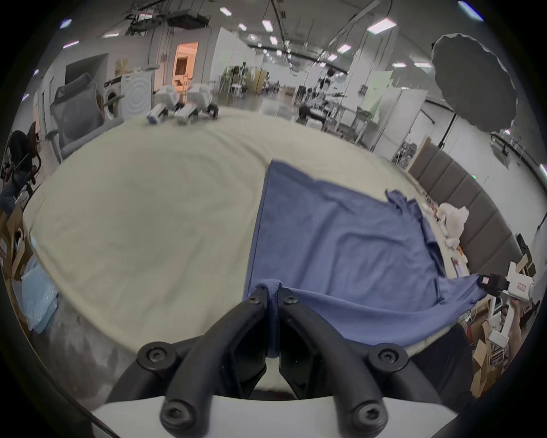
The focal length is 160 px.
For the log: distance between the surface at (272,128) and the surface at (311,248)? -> 67.0 cm
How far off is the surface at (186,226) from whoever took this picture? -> 24.3 cm
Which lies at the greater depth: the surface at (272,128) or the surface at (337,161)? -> the surface at (272,128)
